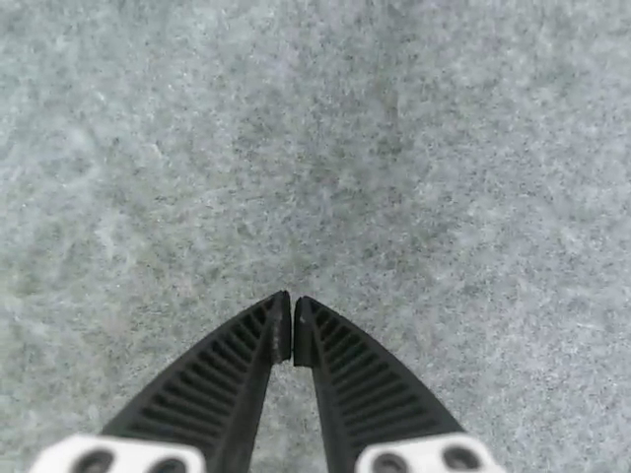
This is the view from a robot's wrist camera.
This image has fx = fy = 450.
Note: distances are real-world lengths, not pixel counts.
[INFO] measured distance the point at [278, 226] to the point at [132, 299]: 2.4 inches
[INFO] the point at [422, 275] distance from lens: 6.7 inches
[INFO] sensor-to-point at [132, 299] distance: 6.7 inches
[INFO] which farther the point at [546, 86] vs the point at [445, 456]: the point at [546, 86]
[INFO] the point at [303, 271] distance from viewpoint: 6.8 inches
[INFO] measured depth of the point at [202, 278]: 6.7 inches
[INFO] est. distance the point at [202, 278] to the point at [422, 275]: 3.3 inches
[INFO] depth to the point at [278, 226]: 6.8 inches
